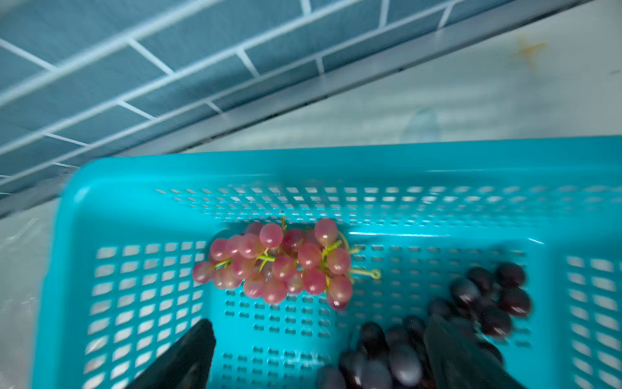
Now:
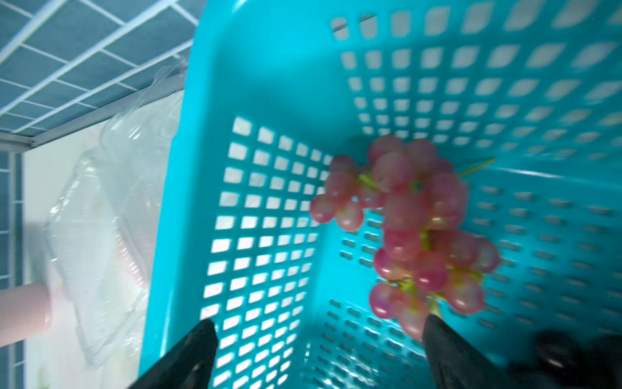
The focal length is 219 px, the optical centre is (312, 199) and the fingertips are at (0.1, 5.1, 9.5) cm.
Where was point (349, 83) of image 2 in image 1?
[190, 206]
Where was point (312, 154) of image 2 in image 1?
[182, 246]
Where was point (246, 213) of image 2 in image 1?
[120, 311]
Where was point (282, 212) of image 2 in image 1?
[158, 298]
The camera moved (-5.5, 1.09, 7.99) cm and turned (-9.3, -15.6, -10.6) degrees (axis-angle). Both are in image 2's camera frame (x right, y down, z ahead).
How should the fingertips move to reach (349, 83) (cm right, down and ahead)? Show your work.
In image 1: (190, 206)
Lens distortion: small
Corrected for the turn = (190, 206) rotated by (9.3, 15.6, 10.6) degrees = (262, 156)
Shift in x = 262 - 349 = -87 px
Pixels from centre = 262 - 312 = -50 px
Depth = (focal length × move right - pixels from centre × move ahead) / shift = (219 × (-5.5) - (-50) × 7.99) / (-87) = (-1204.5 - (-399.5)) / (-87) = -805 / (-87) = 9.3 cm
Right of the camera ≈ 1.5 cm
Down from the camera ≈ -4.7 cm
From the fingertips = (right, down, depth) - fingertips = (1.5, -4.7, 9.3) - (0.1, 5.1, 9.5) = (1.4, -9.8, -0.2) cm
Between the fingers? no
